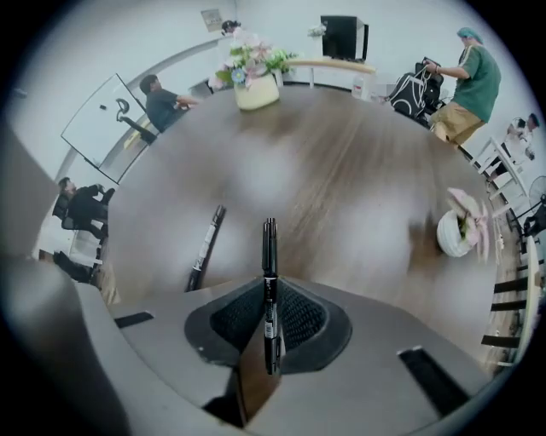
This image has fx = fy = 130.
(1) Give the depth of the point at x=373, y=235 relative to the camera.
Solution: Approx. 14 centimetres.
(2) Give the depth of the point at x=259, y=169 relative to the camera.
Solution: Approx. 21 centimetres.
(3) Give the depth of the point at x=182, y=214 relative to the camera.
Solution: Approx. 20 centimetres.
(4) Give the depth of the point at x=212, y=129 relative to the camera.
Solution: Approx. 31 centimetres.
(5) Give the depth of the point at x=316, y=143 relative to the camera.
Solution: Approx. 21 centimetres.
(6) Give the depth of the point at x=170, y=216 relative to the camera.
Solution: Approx. 21 centimetres.
